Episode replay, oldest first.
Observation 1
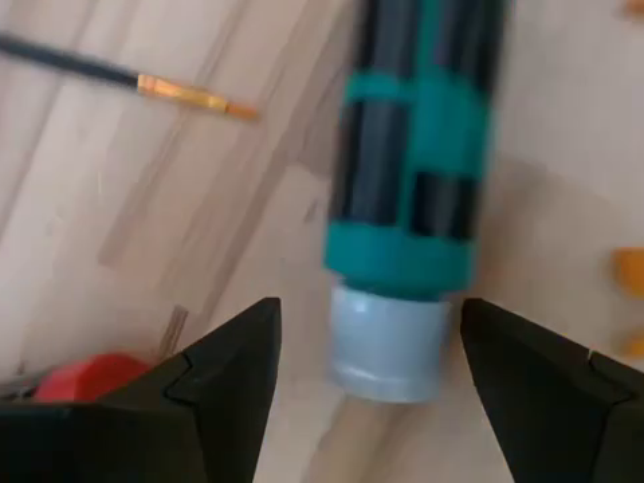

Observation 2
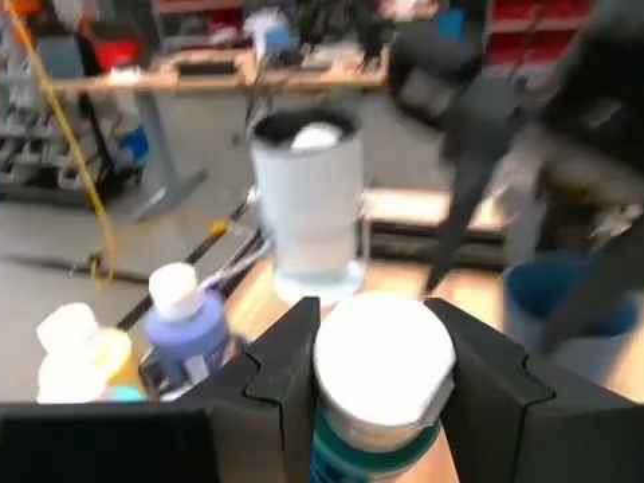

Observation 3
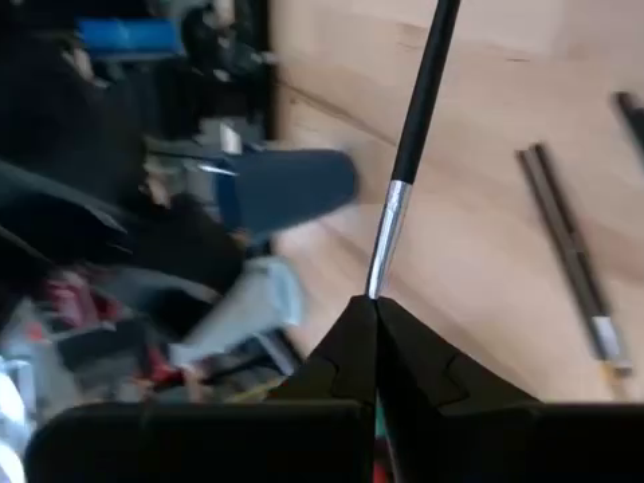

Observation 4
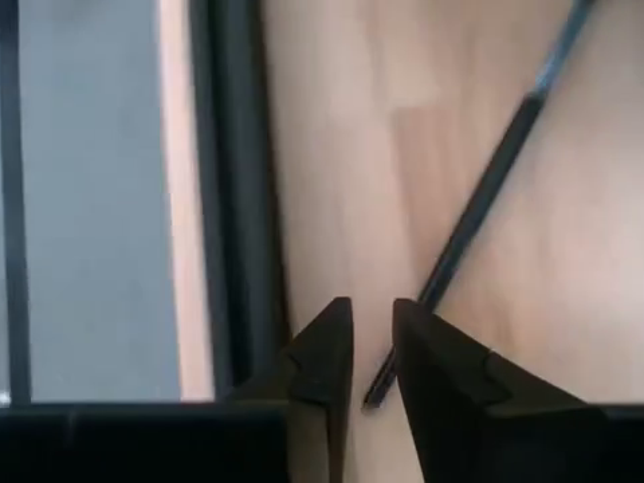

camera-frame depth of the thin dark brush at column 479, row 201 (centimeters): 12.4
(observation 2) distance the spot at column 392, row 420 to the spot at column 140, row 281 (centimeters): 214.2
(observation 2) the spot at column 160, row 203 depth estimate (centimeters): 267.7
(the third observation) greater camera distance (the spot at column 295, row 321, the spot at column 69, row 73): spot at column 295, row 321
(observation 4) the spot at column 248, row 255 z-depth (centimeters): 12.0
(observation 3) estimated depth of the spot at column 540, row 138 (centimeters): 25.0
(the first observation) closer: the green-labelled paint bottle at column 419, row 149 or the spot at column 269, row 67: green-labelled paint bottle at column 419, row 149
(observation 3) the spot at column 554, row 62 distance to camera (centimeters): 23.1
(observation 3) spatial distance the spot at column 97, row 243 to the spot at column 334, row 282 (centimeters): 34.3
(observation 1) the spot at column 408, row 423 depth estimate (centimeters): 12.1
